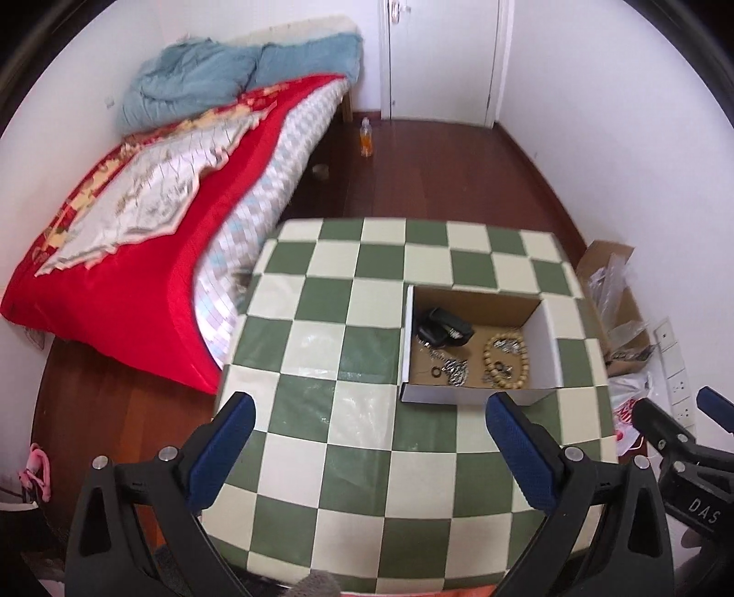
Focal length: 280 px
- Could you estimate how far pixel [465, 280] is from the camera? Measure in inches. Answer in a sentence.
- Seen from the camera, pixel [465, 280] lies at a depth of 16.4 inches.
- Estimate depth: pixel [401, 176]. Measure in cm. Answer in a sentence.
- The depth of pixel [401, 176] is 136.2 centimeters.
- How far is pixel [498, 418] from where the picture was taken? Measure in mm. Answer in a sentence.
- The camera is separated from pixel [498, 418] by 98 millimeters.
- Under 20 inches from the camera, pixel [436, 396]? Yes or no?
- yes
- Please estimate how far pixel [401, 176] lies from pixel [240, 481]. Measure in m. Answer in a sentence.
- Pixel [240, 481] lies at a distance from pixel [401, 176] of about 1.464 meters.
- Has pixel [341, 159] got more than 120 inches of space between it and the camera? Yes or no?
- no
